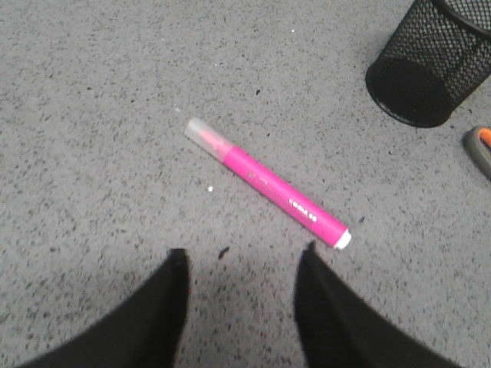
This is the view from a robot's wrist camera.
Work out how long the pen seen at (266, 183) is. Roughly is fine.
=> 5 inches
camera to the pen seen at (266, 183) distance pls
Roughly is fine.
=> 10 inches
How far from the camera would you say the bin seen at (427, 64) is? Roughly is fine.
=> 11 inches
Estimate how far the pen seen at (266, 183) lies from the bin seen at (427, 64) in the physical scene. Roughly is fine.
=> 6 inches
